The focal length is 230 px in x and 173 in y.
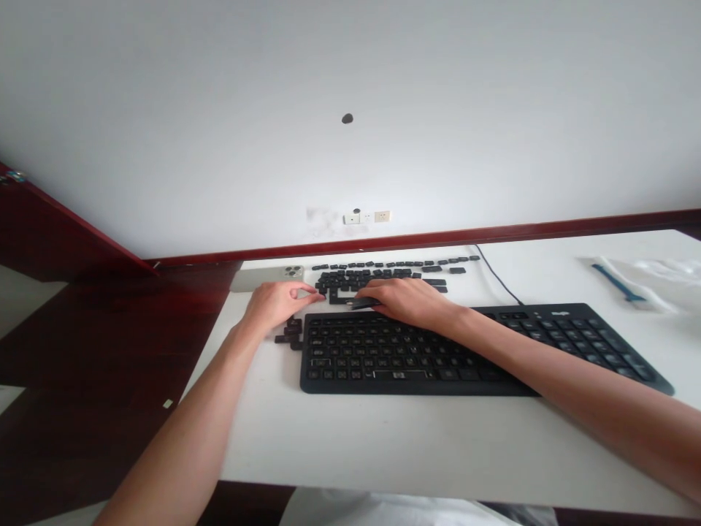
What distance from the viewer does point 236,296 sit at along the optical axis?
45.8cm

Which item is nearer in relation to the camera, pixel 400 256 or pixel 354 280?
pixel 354 280

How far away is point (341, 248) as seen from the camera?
1.564m

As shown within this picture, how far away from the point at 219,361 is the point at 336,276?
27.4 centimetres

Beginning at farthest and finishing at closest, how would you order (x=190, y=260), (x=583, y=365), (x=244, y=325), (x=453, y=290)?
(x=190, y=260), (x=453, y=290), (x=244, y=325), (x=583, y=365)

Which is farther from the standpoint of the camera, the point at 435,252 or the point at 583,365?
the point at 435,252

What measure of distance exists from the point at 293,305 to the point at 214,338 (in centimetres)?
17.5

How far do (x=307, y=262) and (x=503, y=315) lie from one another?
369 millimetres

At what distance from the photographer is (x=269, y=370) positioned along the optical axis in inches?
12.89

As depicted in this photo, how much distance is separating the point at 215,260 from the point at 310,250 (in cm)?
84.4

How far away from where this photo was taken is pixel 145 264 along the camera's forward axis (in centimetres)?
156.5

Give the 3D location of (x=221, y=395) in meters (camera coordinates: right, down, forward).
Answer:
(-0.163, 0.220, 0.266)

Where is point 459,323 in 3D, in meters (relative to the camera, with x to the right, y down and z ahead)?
(0.131, 0.098, 0.298)

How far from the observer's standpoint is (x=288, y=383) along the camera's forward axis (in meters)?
0.313

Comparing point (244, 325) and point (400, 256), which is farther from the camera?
point (400, 256)

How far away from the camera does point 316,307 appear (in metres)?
0.407

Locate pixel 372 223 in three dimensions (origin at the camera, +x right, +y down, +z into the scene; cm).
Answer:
(12.3, -31.1, 138.0)

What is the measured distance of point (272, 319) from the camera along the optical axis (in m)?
0.337

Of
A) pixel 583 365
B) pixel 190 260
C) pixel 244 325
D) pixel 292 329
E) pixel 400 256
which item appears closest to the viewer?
pixel 583 365

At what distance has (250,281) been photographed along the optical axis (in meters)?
0.478

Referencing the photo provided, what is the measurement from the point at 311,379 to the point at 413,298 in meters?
0.207

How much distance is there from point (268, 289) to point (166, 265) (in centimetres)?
193.5

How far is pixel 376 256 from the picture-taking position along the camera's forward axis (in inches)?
20.21
